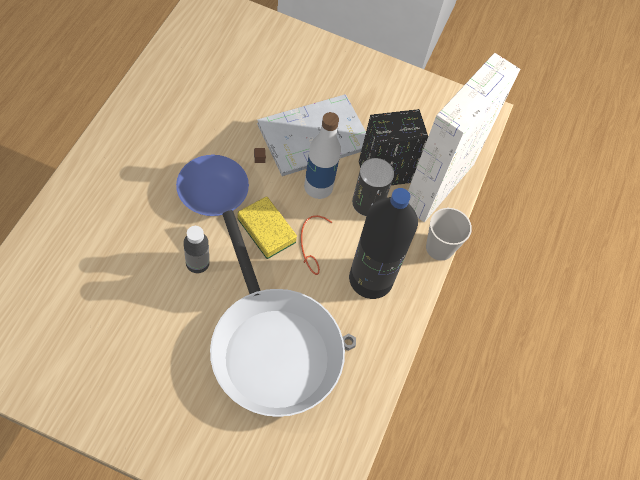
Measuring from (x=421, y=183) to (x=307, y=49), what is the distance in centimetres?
48.2

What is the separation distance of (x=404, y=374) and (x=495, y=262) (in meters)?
1.226

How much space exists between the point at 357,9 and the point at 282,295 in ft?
5.140

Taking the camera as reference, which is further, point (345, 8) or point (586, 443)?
point (345, 8)

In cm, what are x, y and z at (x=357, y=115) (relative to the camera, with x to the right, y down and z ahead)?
(8.2, -27.2, 172.7)

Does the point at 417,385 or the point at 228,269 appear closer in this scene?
the point at 228,269

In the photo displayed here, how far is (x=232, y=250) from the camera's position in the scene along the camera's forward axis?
5.060 feet

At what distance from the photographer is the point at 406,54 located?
2817 millimetres

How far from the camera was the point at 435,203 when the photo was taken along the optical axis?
5.179 ft

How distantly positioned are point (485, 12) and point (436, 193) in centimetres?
185.2

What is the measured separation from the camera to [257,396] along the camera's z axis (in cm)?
140.7

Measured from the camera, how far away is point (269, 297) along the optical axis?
4.818ft

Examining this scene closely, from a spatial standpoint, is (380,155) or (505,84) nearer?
(505,84)

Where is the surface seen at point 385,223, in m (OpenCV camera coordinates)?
(0.108, -0.027, 1.303)

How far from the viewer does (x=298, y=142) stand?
166.1 centimetres

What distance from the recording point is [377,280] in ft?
4.754

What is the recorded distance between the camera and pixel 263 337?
4.790 ft
